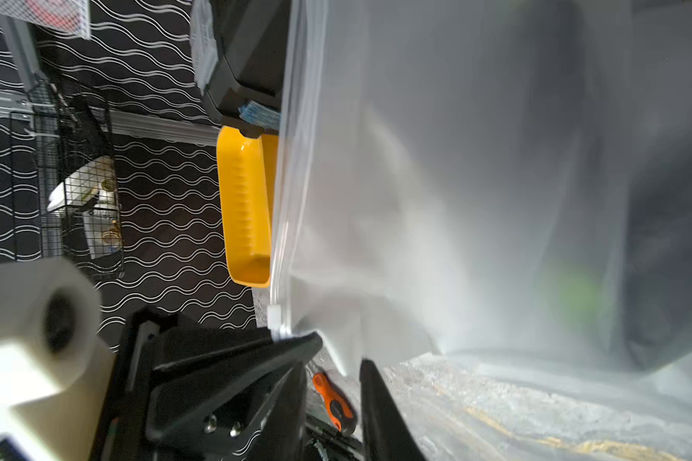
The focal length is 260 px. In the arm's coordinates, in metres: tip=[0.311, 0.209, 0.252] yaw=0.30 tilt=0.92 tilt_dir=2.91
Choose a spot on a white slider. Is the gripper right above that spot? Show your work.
White slider: pixel (275, 316)
Where the gripper would land: (521, 276)
Gap right in the image: about -0.049 m
Gap up in the image: about 0.007 m (measured in the arm's xy plane; from this camera angle, the point appears below the landing spot)
Image right, in the arm's axes = (cos(yaw), sin(yaw)) = (cos(0.30), sin(0.30)) = (0.955, 0.296)
Image up, in the arm's axes = (-sin(yaw), cos(yaw)) = (-0.296, 0.955)
Move = gap right * image right + gap up * image up = -0.049 * (0.955, 0.296) + 0.007 * (-0.296, 0.955) = (-0.049, -0.008) m
Goal = tip + move = (0.311, 0.209) + (-0.049, -0.008) = (0.262, 0.201) m
Length of the move = sqrt((-0.049)^2 + (-0.008)^2) = 0.050 m
Lined up (within 0.02 m)? 0.050 >= 0.02, so no
